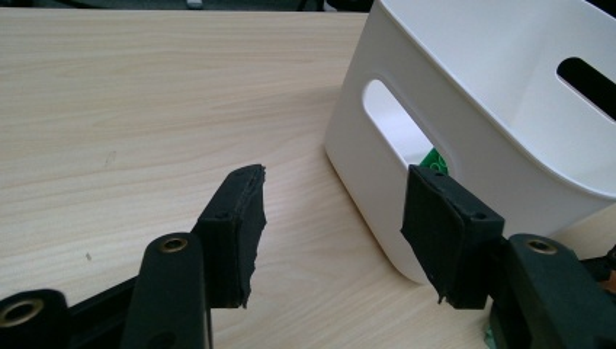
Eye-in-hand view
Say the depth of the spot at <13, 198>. 21.2 cm.
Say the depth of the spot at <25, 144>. 23.6 cm.
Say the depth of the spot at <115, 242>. 21.1 cm.
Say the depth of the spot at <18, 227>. 20.2 cm.
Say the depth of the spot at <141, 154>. 25.5 cm.
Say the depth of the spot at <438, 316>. 23.6 cm.
